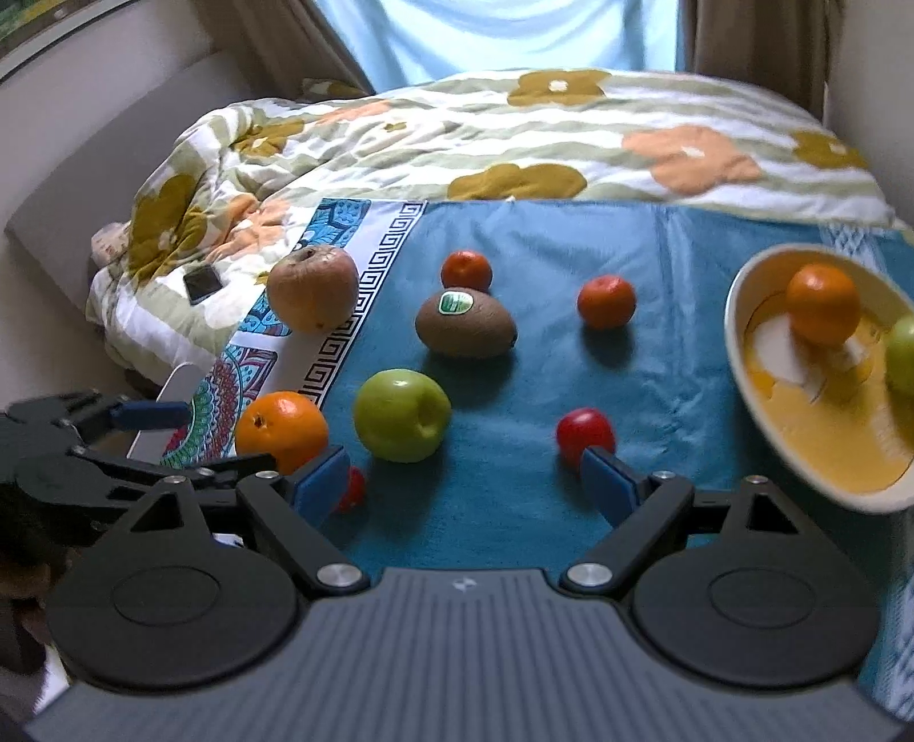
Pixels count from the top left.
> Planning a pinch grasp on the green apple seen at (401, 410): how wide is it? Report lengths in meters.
Something like 0.052 m.
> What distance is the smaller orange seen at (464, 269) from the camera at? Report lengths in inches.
Looks like 11.7 in.
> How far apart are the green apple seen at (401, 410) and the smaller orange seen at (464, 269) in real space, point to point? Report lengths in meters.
They're about 0.124 m apart.
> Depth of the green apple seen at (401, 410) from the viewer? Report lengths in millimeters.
The green apple seen at (401, 410) sits about 219 mm away.
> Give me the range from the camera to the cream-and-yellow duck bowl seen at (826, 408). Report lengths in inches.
7.6 in, roughly.
